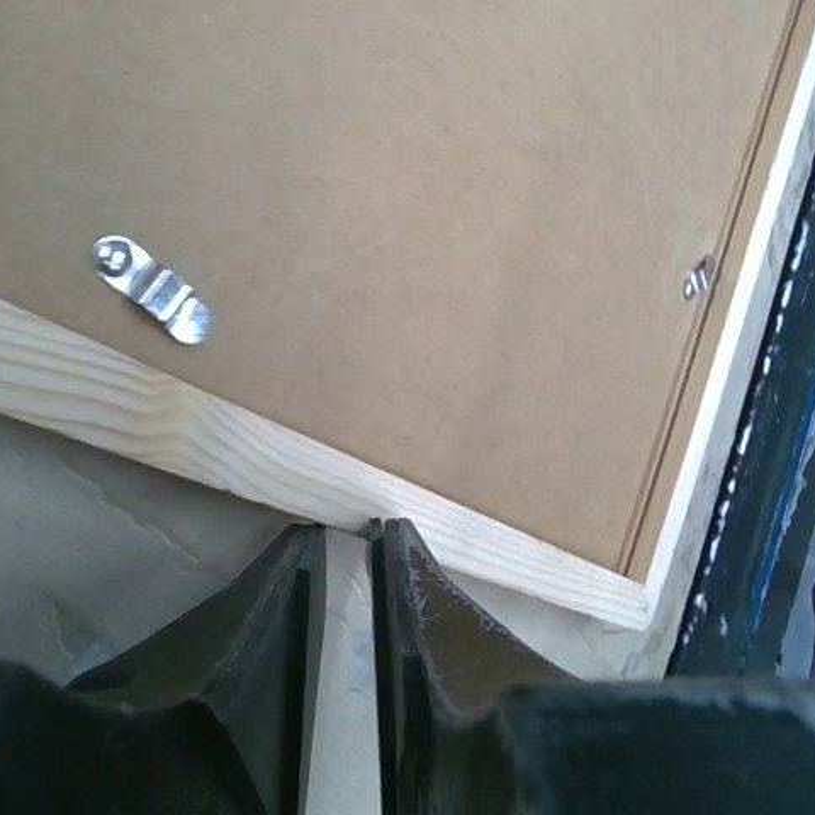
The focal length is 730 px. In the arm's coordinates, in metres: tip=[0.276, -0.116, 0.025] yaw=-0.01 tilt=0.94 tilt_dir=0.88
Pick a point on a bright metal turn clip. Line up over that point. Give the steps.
Bright metal turn clip: pixel (151, 289)
Spot straight below the gripper: (342, 534)
Offset right in the picture ≈ -0.036 m
Offset up in the picture ≈ 0.049 m
Picture right, in the arm's axes = (cos(yaw), sin(yaw)) = (cos(-0.01), sin(-0.01)) = (1.000, -0.010)
Picture up, in the arm's axes = (-sin(yaw), cos(yaw)) = (0.010, 1.000)
Move = offset right · picture right + offset up · picture up = -0.036 · (1.000, -0.010) + 0.049 · (0.010, 1.000) = (-0.036, 0.049) m
Goal = tip + move = (0.276, -0.116) + (-0.036, 0.049) = (0.240, -0.067) m
Distance to move = √((-0.036)² + 0.049²) = 0.061 m
Lined up before moving (within 0.02 m)? 0.061 ≥ 0.02, so no
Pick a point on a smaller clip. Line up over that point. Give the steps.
Smaller clip: pixel (698, 275)
Spot straight below the gripper: (342, 534)
Offset right in the picture ≈ 0.166 m
Offset up in the picture ≈ 0.058 m
Picture right, in the arm's axes = (cos(yaw), sin(yaw)) = (cos(-0.01), sin(-0.01)) = (1.000, -0.010)
Picture up, in the arm's axes = (-sin(yaw), cos(yaw)) = (0.010, 1.000)
Move = offset right · picture right + offset up · picture up = 0.166 · (1.000, -0.010) + 0.058 · (0.010, 1.000) = (0.167, 0.056) m
Goal = tip + move = (0.276, -0.116) + (0.167, 0.056) = (0.443, -0.060) m
Distance to move = √(0.167² + 0.056²) = 0.176 m
Lined up before moving (within 0.02 m)? 0.176 ≥ 0.02, so no
